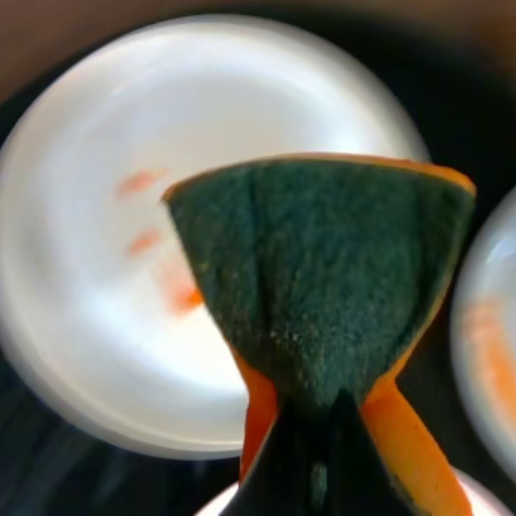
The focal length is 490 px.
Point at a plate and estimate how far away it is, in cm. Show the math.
Location: (213, 90)
Endpoints: (52, 405), (293, 27)
Size in the image = √((293 − 52)² + (405 − 27)²) = 448 px
Actual size ≈ 20.3 cm
Distance = focal length × actual size / size in the image = 490 × 20.3 / 448 = 22.2 cm
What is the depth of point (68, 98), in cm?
20.7
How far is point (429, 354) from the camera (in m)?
0.240
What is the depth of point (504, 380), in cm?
23.5
